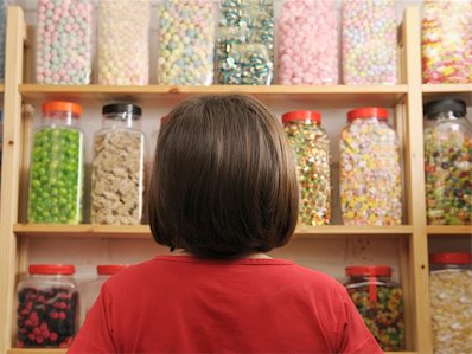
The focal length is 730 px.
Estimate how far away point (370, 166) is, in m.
1.657
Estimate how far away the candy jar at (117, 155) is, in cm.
166.7
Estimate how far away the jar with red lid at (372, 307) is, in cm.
162.6
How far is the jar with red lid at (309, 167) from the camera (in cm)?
166.7
